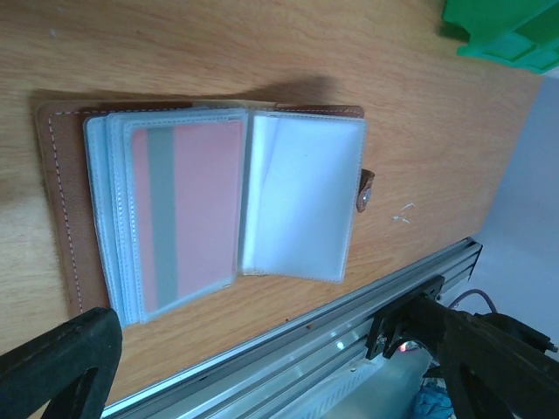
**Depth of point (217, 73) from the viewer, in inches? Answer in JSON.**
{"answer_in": 6.0}

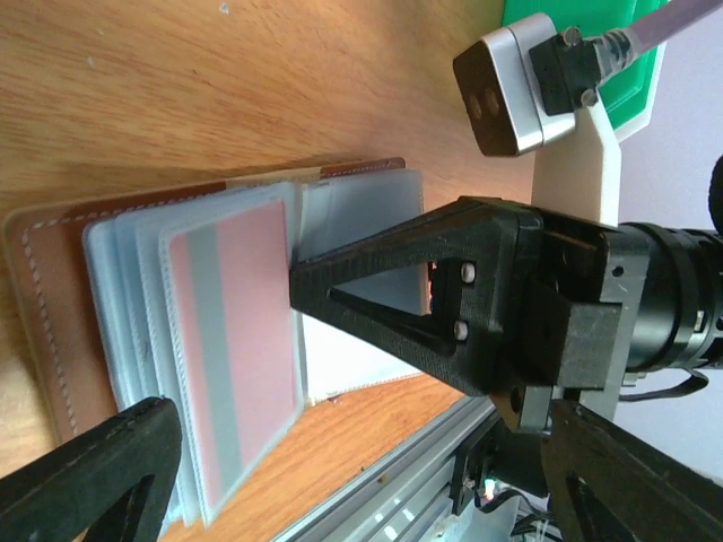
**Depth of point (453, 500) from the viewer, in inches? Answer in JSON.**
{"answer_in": 15.7}

